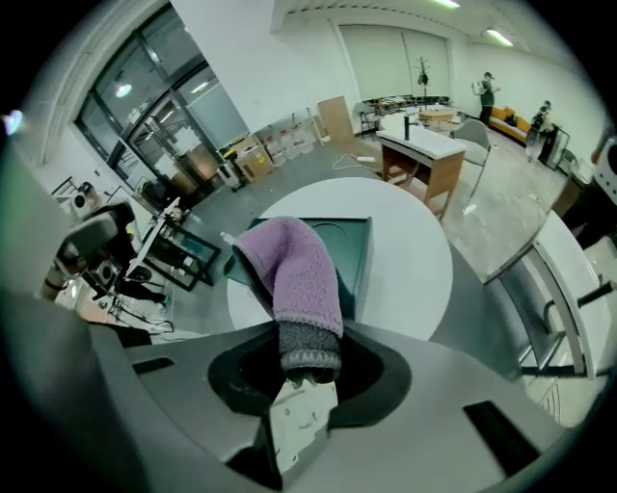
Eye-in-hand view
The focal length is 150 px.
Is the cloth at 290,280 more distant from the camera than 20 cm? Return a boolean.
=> false
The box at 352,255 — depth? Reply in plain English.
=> Its depth is about 18.8 cm.
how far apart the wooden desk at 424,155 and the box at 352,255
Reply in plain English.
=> roughly 103.8 cm
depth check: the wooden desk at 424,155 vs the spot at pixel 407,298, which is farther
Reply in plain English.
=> The wooden desk at 424,155 is further.
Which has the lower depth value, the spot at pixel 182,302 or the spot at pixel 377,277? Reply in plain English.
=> Going with the spot at pixel 377,277.
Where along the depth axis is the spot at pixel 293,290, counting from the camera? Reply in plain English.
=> It's 8.3 cm away.
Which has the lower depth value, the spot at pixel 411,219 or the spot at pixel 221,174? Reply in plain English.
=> The spot at pixel 411,219 is in front.
